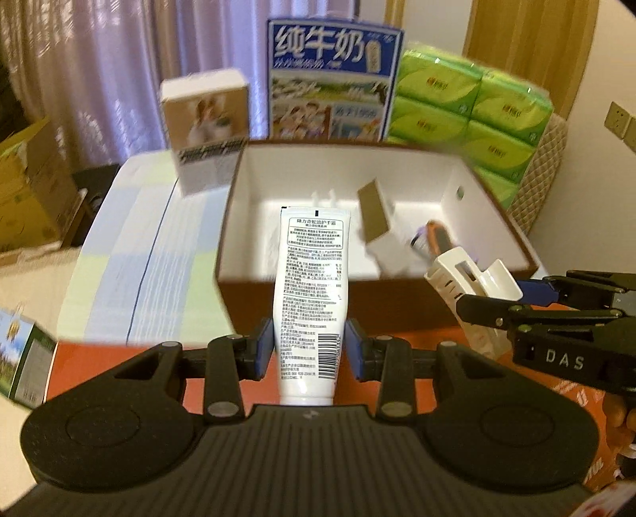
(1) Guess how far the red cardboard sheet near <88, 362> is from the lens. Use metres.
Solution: That's 0.28 m.
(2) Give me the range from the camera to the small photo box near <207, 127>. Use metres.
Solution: The camera is 0.41 m from the small photo box near <207, 127>.
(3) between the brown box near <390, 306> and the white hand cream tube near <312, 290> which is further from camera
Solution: My answer is the brown box.
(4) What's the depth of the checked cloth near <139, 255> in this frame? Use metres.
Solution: Estimated at 0.39 m.
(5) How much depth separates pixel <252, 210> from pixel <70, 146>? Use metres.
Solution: My estimate is 0.72 m.
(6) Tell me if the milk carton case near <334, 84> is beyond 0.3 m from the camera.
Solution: Yes
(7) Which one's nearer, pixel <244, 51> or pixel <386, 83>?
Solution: Pixel <386, 83>, by the look of it.
